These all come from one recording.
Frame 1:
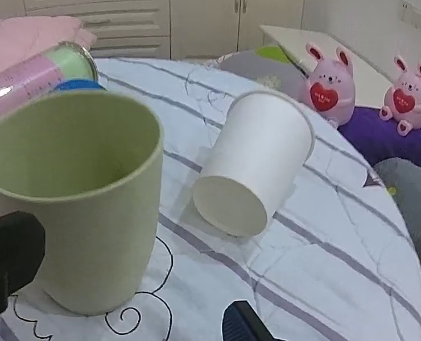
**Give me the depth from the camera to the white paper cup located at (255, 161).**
~215 millimeters.

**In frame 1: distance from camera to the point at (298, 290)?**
~205 millimeters.

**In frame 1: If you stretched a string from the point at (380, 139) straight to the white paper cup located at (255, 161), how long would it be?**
~586 millimeters.

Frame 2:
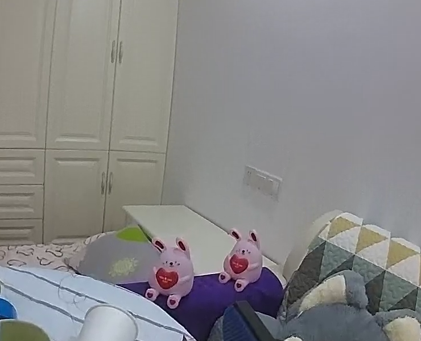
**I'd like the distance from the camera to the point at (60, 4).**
~1793 millimeters.

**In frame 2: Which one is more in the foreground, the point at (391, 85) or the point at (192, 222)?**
The point at (391, 85).

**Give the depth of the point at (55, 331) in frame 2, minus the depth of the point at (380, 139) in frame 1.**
-277 millimeters.

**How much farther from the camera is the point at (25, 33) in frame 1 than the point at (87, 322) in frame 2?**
721 millimeters.

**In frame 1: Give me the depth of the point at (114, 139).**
~166 millimeters.

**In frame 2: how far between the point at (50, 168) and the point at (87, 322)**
~1765 millimeters.

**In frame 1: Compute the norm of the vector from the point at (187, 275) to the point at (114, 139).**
~92 millimeters.

